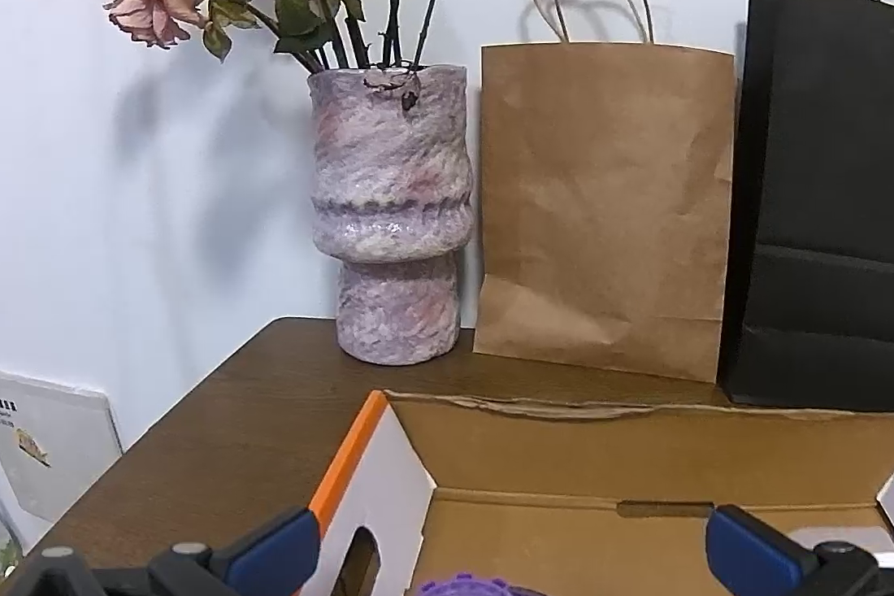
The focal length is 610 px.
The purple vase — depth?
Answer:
~0.433 m
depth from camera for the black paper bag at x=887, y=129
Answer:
~0.369 m
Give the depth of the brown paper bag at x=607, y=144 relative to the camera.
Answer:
~0.459 m
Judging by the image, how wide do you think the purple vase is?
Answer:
~0.128 m
